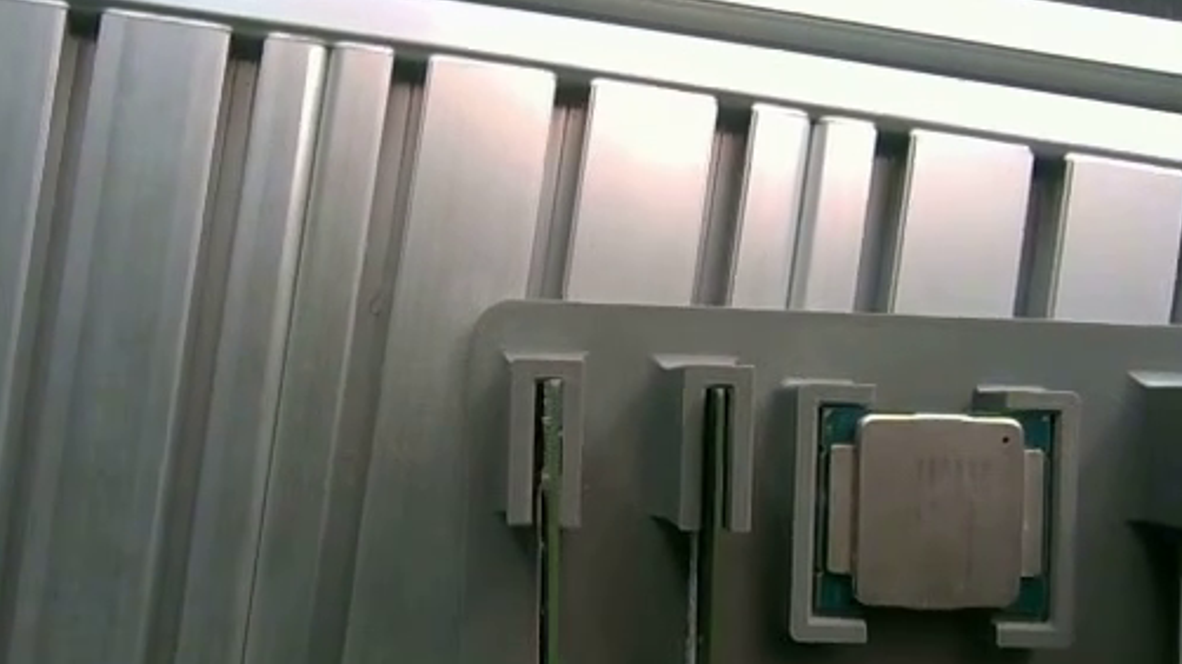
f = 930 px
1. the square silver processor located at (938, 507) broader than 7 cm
nope
